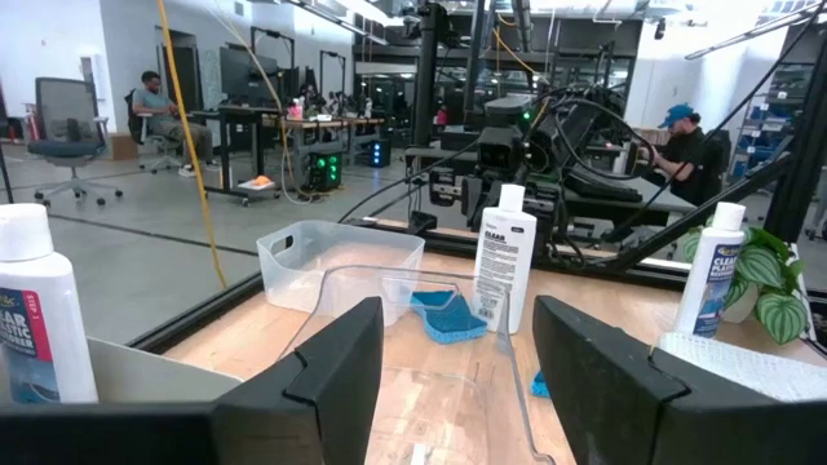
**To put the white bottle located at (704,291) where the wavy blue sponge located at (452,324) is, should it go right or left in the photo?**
left

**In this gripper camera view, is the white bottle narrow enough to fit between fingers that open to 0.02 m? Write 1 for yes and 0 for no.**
0

